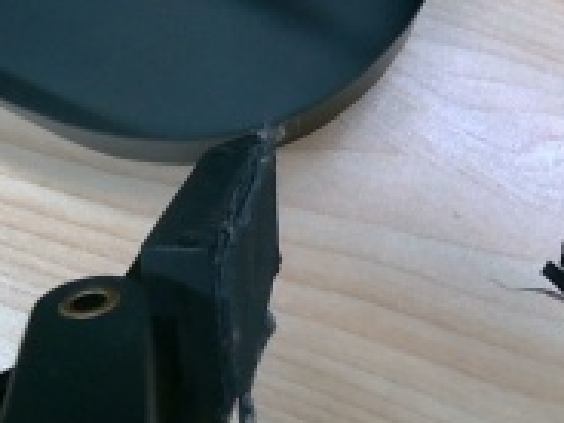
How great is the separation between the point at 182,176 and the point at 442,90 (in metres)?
0.082

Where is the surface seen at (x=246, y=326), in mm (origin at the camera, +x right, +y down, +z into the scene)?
(-4, 14, 87)

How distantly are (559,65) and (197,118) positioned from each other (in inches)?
4.48

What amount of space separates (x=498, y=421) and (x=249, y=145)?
4.98 inches

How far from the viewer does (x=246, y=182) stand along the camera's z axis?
0.093m

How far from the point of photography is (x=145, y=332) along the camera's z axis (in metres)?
0.069

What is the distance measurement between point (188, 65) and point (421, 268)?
9.1 centimetres

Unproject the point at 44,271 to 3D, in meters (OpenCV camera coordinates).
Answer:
(-0.064, 0.016, 0.193)

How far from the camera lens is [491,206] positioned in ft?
0.639

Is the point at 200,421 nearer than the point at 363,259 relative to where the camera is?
Yes

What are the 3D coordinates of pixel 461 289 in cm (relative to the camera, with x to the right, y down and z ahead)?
(5.3, 2.3, 19.2)

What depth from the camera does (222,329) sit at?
0.077 metres

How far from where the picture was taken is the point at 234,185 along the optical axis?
9.0 cm

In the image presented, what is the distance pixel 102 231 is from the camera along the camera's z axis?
195 millimetres

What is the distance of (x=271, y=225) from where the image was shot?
106 mm

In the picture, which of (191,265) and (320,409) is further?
(320,409)

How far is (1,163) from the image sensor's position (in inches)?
7.77

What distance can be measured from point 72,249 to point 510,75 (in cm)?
13.9

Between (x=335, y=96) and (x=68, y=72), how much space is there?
80 millimetres

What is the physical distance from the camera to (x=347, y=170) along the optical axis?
0.644ft

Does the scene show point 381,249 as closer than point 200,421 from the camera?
No
